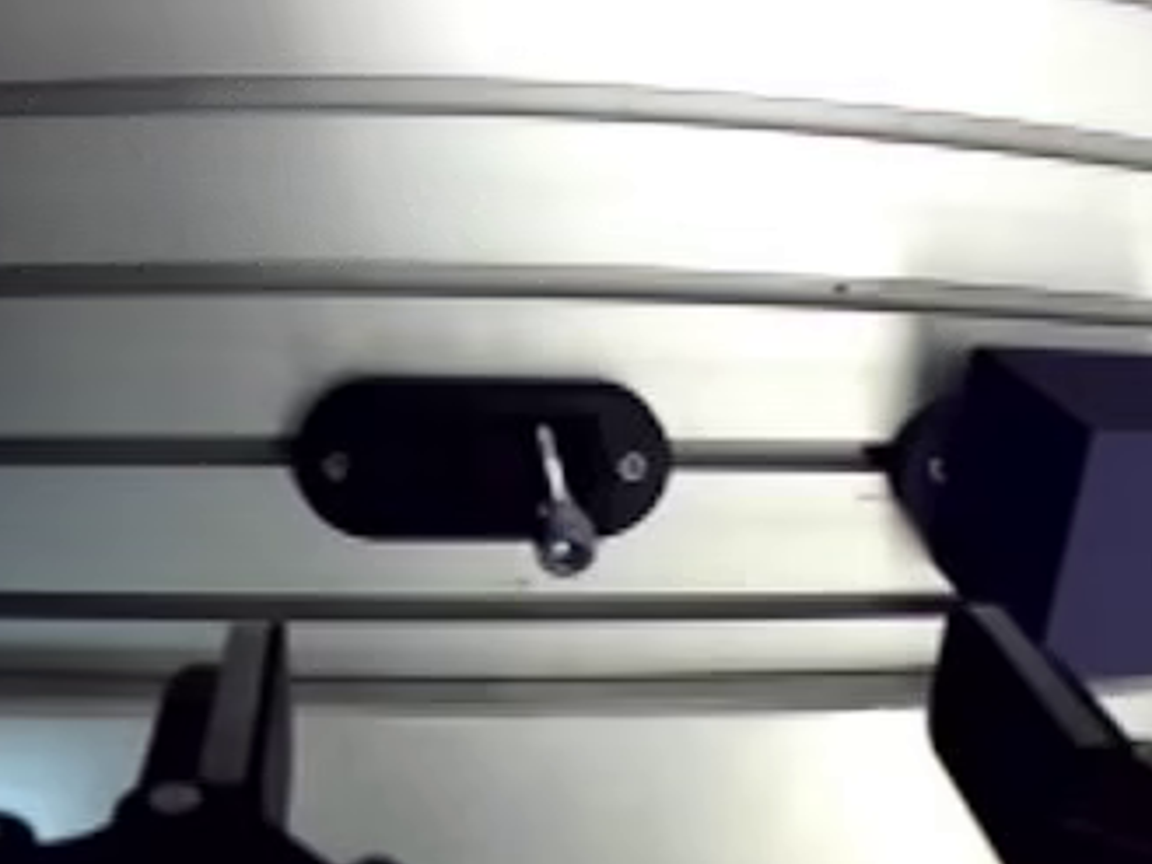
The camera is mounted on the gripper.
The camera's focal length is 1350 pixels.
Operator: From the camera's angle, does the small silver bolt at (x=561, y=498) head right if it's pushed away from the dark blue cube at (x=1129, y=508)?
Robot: no
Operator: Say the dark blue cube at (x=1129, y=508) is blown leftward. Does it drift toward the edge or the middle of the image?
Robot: the middle
